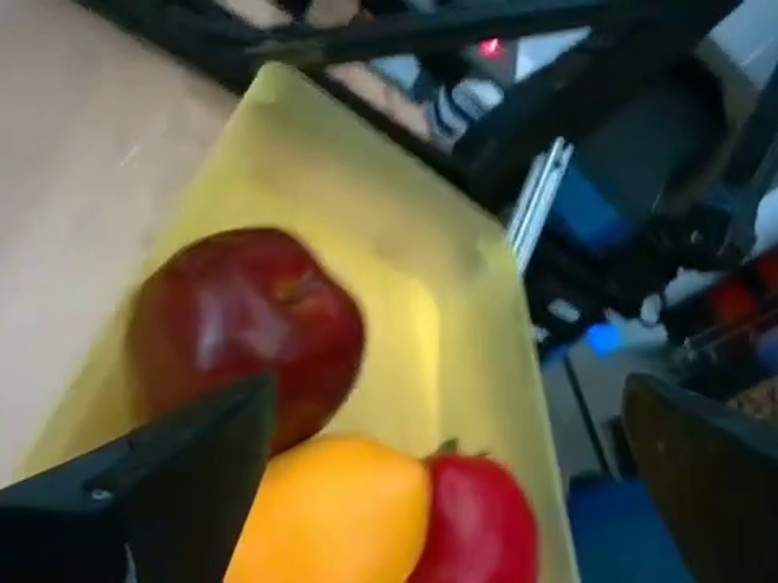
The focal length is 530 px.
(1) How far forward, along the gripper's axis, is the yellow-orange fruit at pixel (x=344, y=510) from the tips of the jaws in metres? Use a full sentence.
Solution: The remaining forward travel before the fingers are even with the yellow-orange fruit at pixel (x=344, y=510) is 0.023 m.
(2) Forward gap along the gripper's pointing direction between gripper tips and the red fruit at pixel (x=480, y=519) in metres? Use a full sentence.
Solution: The remaining forward travel before the fingers are even with the red fruit at pixel (x=480, y=519) is 0.046 m.
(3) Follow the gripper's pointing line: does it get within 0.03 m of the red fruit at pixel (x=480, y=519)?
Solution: nope
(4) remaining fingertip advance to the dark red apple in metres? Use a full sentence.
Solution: Along the gripper's pointing direction, the dark red apple lies ahead of the fingertips by 0.040 m.
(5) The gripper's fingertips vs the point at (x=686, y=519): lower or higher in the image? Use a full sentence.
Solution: The gripper's fingertips are higher in the image.
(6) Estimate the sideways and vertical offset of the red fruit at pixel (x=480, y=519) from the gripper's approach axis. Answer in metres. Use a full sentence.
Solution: The in-plane displacement from the gripper axis to the red fruit at pixel (x=480, y=519) amounts to 0.016 m to the right and 0.077 m down.
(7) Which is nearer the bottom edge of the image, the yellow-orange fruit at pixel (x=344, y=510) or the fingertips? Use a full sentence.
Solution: The yellow-orange fruit at pixel (x=344, y=510) is nearer the bottom of the image than the fingertips.
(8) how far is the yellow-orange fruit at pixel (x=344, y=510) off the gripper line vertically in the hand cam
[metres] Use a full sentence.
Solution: In the end effector frame, the vertical misalignment between the approach axis and the yellow-orange fruit at pixel (x=344, y=510) is 0.054 m down.
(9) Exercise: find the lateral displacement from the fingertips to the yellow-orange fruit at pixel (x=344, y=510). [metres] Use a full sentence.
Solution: The lateral offset of the yellow-orange fruit at pixel (x=344, y=510) from the gripper fingertips is 0.028 m to the left.
